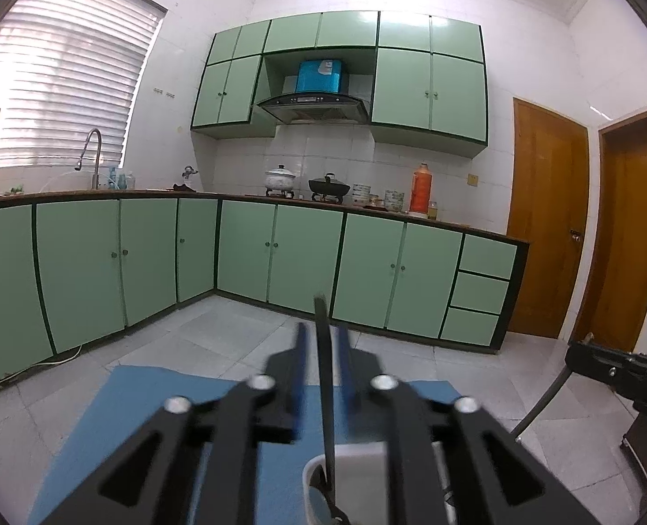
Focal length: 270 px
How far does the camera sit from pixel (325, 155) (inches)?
84.8 in
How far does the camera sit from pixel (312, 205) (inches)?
66.5 in
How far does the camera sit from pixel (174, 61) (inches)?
60.1 in
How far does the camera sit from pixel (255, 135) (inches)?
88.3 in
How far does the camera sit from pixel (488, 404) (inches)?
40.2 in
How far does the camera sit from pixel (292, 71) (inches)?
79.4 in
